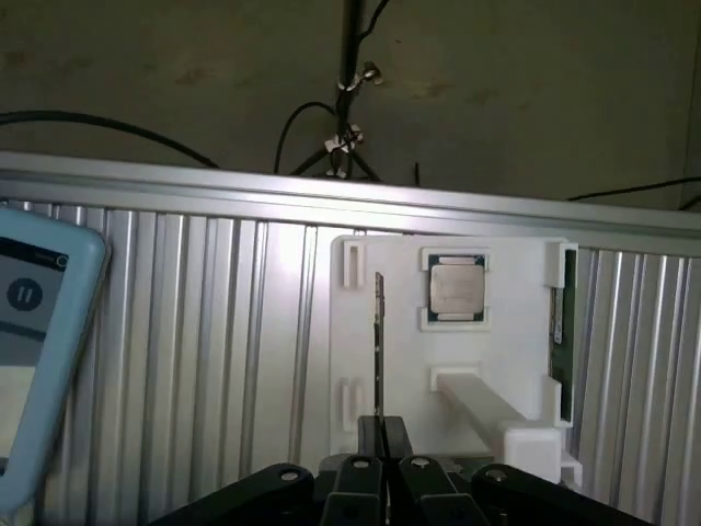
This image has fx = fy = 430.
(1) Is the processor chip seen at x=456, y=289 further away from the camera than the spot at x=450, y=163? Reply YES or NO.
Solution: NO
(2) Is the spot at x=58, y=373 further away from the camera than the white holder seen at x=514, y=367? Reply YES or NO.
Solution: NO
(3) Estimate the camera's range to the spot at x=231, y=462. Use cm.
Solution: Roughly 34.8 cm
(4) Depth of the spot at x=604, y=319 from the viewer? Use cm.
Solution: Roughly 36.5 cm
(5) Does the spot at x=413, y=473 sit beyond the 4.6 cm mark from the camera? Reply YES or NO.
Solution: YES
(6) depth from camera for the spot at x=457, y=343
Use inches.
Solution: Roughly 13.7 in
